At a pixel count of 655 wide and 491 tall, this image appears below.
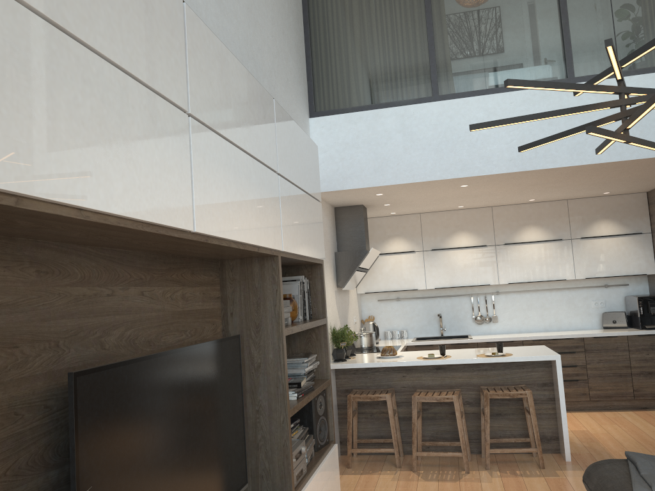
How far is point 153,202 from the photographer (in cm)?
158

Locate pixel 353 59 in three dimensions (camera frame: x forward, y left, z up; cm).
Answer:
(524, -24, 172)

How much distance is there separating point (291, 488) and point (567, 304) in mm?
5248

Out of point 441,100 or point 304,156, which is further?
point 441,100

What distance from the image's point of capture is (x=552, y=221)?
671 cm

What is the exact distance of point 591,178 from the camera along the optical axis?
5.36 m

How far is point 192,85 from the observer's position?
6.22ft

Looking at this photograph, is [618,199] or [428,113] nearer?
[428,113]

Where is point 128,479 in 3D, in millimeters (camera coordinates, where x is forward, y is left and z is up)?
(1687, 592, -695)

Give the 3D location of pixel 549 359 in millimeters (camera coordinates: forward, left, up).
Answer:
(4662, -1827, -938)

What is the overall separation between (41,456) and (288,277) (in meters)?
2.15

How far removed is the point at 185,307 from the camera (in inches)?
96.3

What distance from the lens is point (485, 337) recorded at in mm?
6654

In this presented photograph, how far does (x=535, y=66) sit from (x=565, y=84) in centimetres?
301

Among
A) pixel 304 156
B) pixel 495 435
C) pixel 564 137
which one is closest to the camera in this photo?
pixel 564 137

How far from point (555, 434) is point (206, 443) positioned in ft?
11.9

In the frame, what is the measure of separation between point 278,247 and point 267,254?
85 mm

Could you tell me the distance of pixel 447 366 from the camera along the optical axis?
5039 mm

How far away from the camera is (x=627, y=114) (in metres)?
2.23

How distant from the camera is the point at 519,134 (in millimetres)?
4839

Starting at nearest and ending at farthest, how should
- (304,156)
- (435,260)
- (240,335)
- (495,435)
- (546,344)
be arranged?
(240,335) → (304,156) → (495,435) → (546,344) → (435,260)

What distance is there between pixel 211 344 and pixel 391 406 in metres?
2.78

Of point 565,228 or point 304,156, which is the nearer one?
point 304,156
